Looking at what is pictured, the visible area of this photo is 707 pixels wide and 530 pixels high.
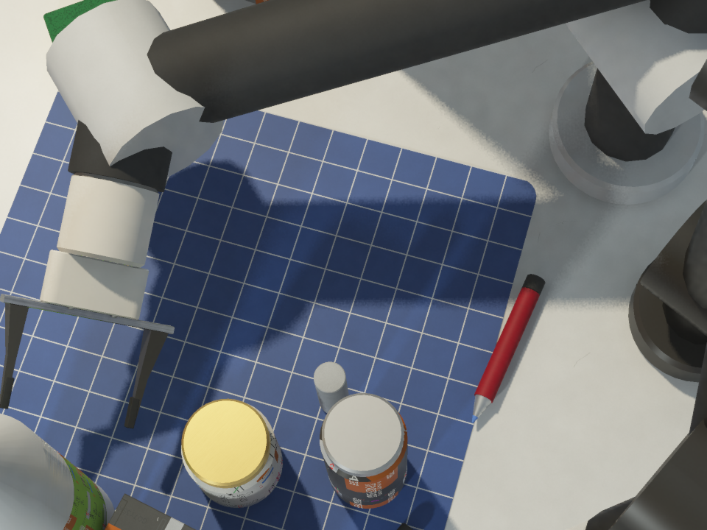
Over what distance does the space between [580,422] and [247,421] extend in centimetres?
28.3

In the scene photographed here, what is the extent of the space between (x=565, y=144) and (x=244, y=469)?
0.394 m

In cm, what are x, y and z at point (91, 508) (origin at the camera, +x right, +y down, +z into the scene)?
(-19.6, 18.2, 104.3)

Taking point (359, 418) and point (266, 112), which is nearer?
point (359, 418)

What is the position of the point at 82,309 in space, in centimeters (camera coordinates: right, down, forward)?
(-20.7, 3.4, 106.2)

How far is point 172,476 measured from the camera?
114.6 cm

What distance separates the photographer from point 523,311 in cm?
116.4

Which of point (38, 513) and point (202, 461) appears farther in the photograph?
point (202, 461)

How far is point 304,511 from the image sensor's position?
3.717ft

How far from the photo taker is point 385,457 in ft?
3.264

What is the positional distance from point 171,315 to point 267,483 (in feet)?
0.595

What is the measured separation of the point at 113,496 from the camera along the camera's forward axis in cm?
114.2

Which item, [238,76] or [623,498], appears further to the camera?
[623,498]

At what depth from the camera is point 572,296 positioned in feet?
3.887

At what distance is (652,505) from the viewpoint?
621 mm

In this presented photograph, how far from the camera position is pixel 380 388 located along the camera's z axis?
1164 millimetres

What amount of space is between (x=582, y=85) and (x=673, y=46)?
210 mm
